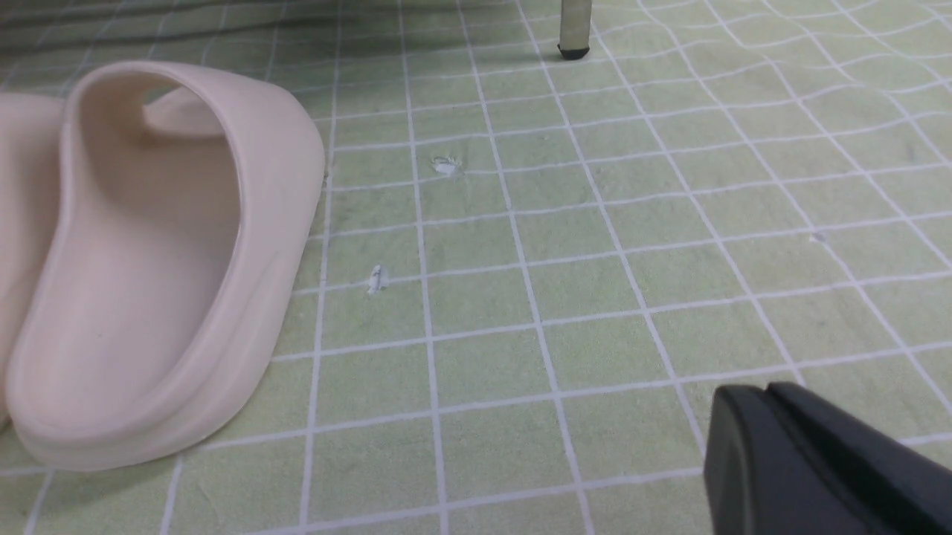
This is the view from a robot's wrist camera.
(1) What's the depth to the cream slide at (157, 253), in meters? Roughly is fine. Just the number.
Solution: 0.31
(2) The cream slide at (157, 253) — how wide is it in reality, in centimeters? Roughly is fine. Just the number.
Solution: 10
